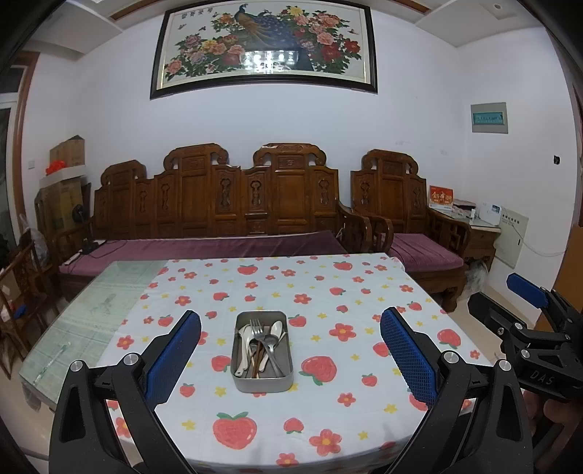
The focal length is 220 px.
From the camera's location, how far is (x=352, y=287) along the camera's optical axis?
75.4 centimetres

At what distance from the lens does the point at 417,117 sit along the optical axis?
1.447 m

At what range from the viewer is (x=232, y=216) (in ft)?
5.063

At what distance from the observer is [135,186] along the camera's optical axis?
4.721 feet

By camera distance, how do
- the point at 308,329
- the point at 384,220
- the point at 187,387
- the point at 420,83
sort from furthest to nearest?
the point at 420,83 → the point at 384,220 → the point at 308,329 → the point at 187,387

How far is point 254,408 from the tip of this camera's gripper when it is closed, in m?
0.351

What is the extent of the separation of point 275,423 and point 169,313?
0.453 metres

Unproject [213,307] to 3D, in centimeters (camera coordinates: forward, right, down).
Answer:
(63.4, -23.6, 18.1)

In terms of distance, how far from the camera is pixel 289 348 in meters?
0.459

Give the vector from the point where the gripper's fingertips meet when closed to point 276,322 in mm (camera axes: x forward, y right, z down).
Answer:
(424, -38, 157)

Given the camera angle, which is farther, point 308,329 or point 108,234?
point 108,234

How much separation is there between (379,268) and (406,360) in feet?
2.855

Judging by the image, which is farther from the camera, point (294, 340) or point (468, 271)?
point (468, 271)

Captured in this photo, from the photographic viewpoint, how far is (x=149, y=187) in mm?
1457

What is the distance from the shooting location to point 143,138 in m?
1.359

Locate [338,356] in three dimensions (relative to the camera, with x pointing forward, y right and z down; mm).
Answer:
(474, 110, 253)

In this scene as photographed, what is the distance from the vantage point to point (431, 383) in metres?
0.052

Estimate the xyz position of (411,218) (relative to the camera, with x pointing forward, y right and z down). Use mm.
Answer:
(1635, 979, -243)

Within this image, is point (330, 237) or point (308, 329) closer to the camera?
point (308, 329)

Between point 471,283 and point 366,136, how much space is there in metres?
1.480

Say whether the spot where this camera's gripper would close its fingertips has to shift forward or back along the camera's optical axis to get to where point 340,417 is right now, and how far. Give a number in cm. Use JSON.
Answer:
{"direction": "forward", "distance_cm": 19.4}

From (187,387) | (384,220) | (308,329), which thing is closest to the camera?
(187,387)

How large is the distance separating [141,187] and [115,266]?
35.50 inches

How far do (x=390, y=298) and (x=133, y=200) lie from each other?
185.8 cm

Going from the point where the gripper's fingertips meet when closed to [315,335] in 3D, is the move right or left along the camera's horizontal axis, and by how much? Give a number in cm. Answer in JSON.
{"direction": "right", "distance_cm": 6.1}

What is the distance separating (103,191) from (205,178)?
1023mm

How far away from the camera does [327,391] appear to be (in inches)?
15.12
